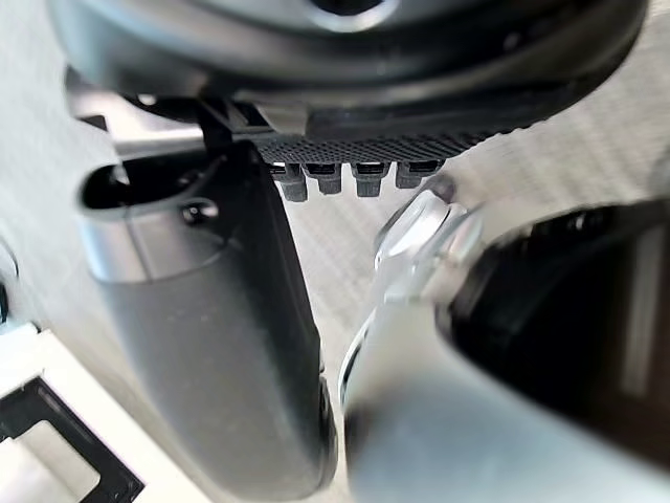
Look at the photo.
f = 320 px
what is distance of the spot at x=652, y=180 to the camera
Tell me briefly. I'd estimate 522 mm.
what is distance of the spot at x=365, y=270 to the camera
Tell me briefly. I'd estimate 767 mm.
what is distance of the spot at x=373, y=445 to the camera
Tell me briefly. I'd estimate 88 mm.
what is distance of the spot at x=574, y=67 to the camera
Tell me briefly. I'd estimate 48 mm.
